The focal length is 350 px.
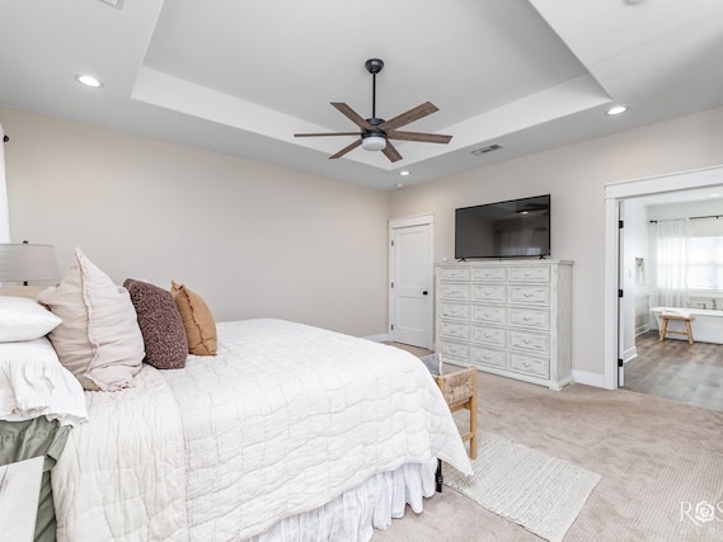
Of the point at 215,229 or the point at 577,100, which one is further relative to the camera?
the point at 215,229

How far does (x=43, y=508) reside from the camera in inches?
37.6

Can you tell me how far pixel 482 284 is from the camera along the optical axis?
4.20m

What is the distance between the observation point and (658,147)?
3.32m

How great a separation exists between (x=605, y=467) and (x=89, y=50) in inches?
161

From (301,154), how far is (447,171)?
204 cm

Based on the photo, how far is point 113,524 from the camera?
1024 millimetres

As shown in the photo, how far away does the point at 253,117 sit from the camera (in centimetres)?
344

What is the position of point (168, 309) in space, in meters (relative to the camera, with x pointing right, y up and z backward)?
(-0.98, -0.19, -1.79)

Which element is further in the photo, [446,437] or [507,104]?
[507,104]

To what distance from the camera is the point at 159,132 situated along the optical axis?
342 centimetres

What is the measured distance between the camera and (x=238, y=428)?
1280 millimetres

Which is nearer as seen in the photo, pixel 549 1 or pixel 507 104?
pixel 549 1

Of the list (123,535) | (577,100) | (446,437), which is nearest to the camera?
(123,535)

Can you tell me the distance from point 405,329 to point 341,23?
4265mm

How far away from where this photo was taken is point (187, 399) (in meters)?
1.30

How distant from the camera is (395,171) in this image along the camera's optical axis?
4803mm

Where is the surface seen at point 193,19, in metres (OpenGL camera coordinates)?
(-1.11, 1.66, -2.32)

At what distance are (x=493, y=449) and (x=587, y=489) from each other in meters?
0.54

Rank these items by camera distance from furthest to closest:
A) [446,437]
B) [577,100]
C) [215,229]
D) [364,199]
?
[364,199] > [215,229] > [577,100] > [446,437]

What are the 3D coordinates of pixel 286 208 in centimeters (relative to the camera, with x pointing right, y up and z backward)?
(-98, 81, -459)

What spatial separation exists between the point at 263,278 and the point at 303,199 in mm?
1195

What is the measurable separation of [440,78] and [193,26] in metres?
1.91
